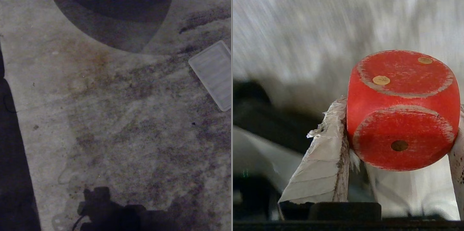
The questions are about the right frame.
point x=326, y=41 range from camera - 483 millimetres
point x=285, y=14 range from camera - 470 millimetres
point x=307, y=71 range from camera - 524 millimetres
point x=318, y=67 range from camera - 515 millimetres
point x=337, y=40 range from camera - 478 millimetres
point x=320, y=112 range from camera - 575 millimetres
